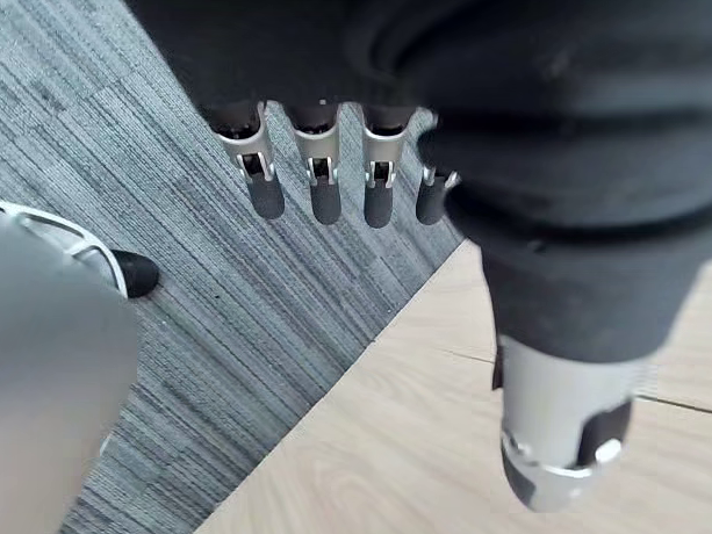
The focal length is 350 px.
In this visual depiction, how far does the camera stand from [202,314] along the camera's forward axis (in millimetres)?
568

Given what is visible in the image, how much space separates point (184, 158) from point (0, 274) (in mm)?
493

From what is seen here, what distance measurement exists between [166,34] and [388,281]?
0.678 m

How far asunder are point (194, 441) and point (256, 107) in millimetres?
592

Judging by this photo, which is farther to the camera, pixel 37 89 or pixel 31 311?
pixel 37 89

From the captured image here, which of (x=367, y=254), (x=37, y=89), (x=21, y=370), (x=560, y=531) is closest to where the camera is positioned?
(x=21, y=370)

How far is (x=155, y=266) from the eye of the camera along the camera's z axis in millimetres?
543

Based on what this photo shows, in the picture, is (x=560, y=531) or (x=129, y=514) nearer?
(x=560, y=531)

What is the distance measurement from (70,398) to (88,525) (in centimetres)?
52.8

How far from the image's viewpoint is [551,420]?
6.2 centimetres

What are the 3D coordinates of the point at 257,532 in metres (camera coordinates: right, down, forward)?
(-0.137, 0.370, 0.482)

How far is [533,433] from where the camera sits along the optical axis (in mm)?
71

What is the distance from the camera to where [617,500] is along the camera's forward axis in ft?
0.854

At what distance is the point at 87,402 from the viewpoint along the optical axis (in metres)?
0.152

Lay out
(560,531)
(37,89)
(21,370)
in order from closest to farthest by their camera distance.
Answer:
(21,370) < (560,531) < (37,89)

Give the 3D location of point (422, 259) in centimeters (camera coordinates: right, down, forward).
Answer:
(14.5, -1.7, 76.3)

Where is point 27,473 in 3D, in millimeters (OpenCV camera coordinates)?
(-116, 73, 124)

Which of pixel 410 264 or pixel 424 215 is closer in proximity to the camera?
pixel 424 215

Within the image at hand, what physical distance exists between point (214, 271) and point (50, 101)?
30.7cm

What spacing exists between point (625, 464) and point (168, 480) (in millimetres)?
589

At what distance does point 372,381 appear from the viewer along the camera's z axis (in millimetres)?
601

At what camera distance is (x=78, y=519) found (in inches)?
18.95

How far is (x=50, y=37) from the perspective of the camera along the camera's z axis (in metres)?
0.508
